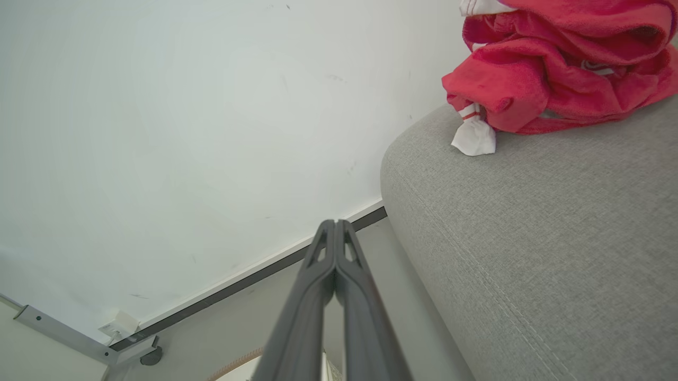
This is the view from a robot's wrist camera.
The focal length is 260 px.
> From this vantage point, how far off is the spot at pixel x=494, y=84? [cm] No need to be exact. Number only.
22
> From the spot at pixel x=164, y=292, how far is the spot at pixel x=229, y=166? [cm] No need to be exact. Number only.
54
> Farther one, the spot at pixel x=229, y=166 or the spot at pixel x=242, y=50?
spot at pixel x=229, y=166
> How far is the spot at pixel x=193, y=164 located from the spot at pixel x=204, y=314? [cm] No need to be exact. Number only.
56
